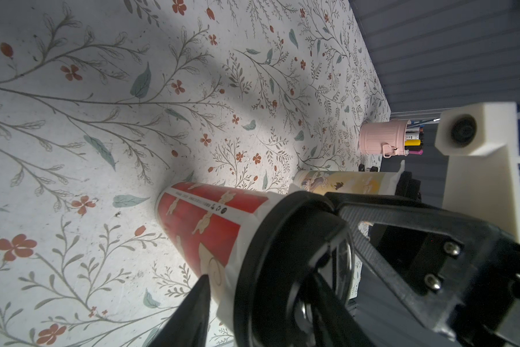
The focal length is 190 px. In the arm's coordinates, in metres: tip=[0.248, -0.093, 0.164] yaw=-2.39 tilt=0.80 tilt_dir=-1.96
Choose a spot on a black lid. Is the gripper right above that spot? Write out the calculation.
Black lid: pixel (280, 271)
Going straight down, the gripper lands at: (257, 283)
Gap right in the image ≈ -0.002 m
Gap up in the image ≈ 0.015 m
Image right, in the arm's axes = (cos(yaw), sin(yaw)) = (cos(-2.39), sin(-2.39)) = (-0.731, -0.683)
Image up, in the arm's axes = (-sin(yaw), cos(yaw)) = (0.683, -0.731)
Move = gap right × image right + gap up × image up = -0.002 × (-0.731, -0.683) + 0.015 × (0.683, -0.731) = (0.012, -0.010) m
Goal = tip + move = (0.248, -0.093) + (0.012, -0.010) = (0.260, -0.103) m
Distance to move = √(0.012² + (-0.010)²) = 0.016 m
Lined up (within 0.02 m)? 0.016 < 0.02, so yes
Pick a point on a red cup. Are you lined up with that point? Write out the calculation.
Red cup: pixel (202, 229)
Going straight down, the gripper lands at: (257, 283)
Gap right in the image ≈ -0.003 m
Gap up in the image ≈ 0.013 m
Image right, in the arm's axes = (cos(yaw), sin(yaw)) = (cos(-2.39), sin(-2.39)) = (-0.731, -0.683)
Image up, in the arm's axes = (-sin(yaw), cos(yaw)) = (0.683, -0.731)
Move = gap right × image right + gap up × image up = -0.003 × (-0.731, -0.683) + 0.013 × (0.683, -0.731) = (0.011, -0.007) m
Goal = tip + move = (0.248, -0.093) + (0.011, -0.007) = (0.259, -0.100) m
Distance to move = √(0.011² + (-0.007)²) = 0.013 m
Lined up (within 0.02 m)? 0.013 < 0.02, so yes
